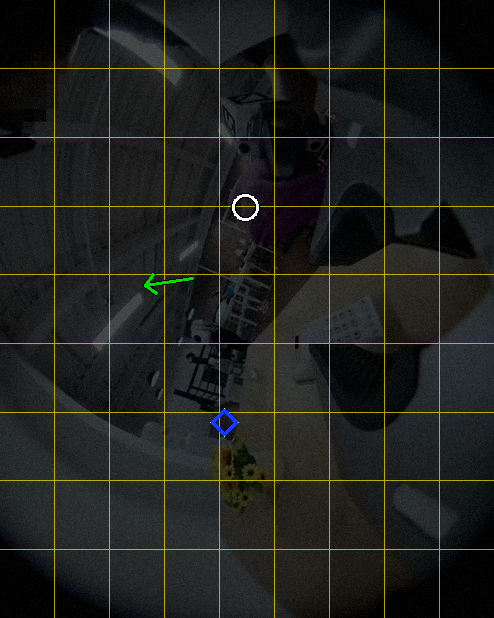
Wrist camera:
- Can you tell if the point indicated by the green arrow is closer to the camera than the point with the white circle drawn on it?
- no
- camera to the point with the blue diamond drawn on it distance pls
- Its depth is about 111.4 inches.
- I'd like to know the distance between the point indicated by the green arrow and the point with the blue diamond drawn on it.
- My estimate is 155.3 inches.
